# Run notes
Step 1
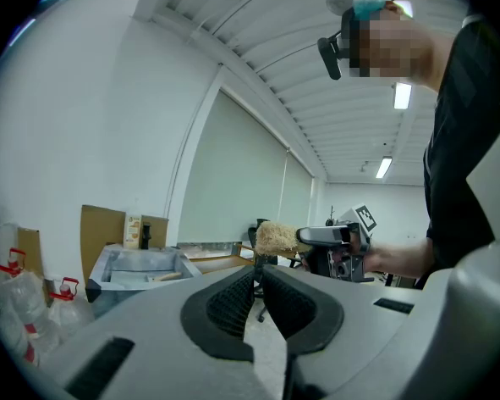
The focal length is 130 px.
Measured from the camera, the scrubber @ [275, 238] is 0.19 meters away.
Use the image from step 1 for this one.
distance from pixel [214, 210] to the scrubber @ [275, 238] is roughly 1.27 meters
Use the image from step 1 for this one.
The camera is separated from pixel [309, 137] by 2.56 meters.
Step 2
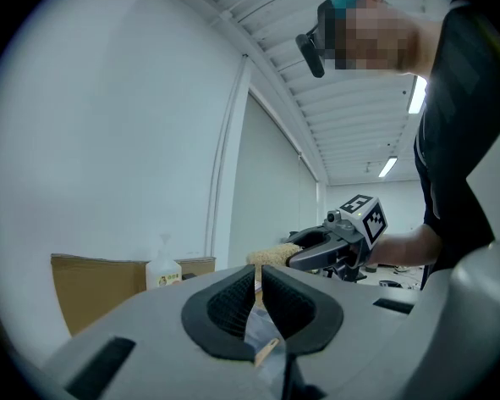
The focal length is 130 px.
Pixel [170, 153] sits 0.47 meters from the camera.
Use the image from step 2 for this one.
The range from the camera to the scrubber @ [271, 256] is 0.18 meters.
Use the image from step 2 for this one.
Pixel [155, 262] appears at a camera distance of 0.31 meters.
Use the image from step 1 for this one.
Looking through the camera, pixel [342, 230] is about 0.21 meters away.
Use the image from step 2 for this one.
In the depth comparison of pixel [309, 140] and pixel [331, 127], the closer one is pixel [331, 127].
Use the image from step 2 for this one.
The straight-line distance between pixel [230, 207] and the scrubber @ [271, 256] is 0.50 meters.
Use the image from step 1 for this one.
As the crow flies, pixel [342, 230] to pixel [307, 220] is 3.68 meters.
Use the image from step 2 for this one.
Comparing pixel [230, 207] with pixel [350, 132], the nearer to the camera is pixel [230, 207].
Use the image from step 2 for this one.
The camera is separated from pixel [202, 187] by 0.58 meters.
